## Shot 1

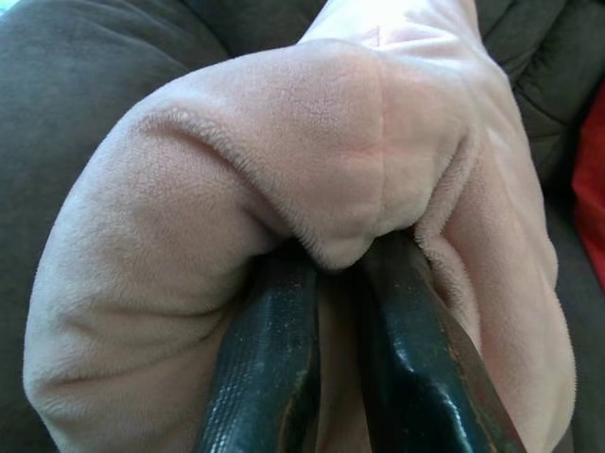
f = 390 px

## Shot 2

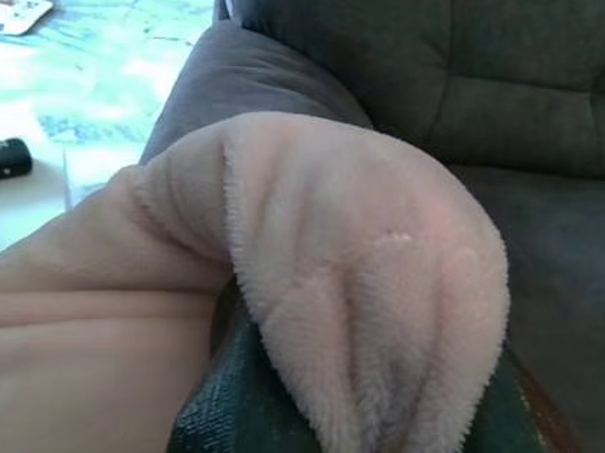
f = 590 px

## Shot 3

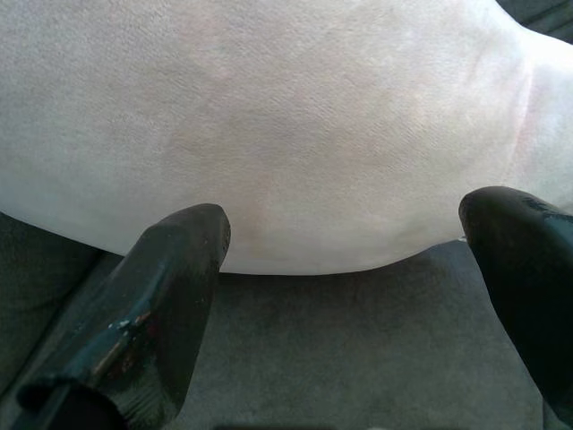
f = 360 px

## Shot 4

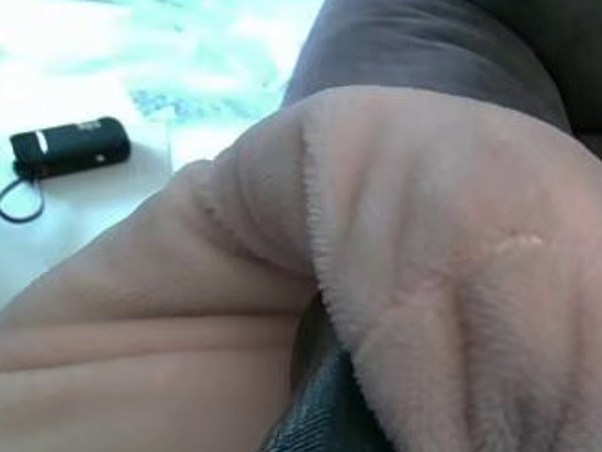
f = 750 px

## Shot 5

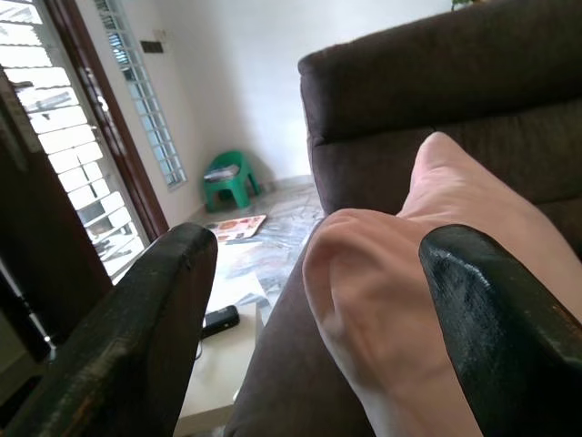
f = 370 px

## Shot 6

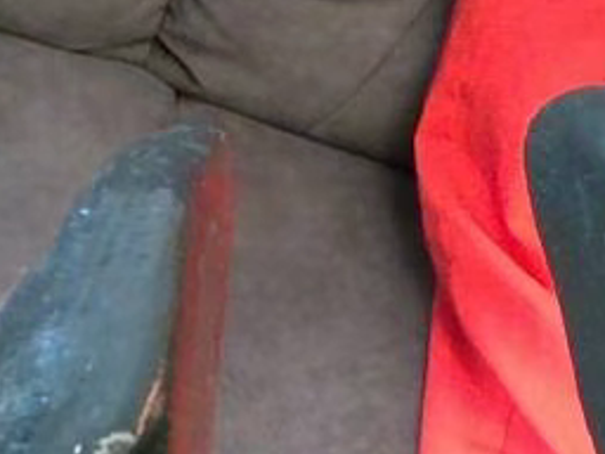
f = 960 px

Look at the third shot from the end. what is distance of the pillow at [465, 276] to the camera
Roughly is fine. 0.06 metres
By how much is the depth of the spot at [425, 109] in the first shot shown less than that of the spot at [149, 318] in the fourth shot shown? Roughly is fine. 0.04 metres
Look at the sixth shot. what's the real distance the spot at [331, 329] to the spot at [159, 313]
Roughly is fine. 0.45 metres
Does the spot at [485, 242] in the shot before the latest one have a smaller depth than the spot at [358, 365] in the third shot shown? yes
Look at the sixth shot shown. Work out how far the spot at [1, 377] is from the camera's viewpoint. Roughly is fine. 0.06 metres
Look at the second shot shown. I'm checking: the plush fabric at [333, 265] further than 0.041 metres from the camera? yes
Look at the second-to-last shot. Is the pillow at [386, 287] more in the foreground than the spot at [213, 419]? yes
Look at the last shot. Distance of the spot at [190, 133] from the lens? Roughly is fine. 0.09 metres
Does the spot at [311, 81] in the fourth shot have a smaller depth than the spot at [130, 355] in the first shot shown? no
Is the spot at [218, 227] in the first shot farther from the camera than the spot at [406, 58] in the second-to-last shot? no
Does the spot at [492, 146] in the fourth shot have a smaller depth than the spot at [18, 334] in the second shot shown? yes
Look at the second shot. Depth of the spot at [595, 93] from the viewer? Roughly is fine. 0.86 metres
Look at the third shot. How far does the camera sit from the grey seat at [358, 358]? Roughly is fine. 0.33 metres
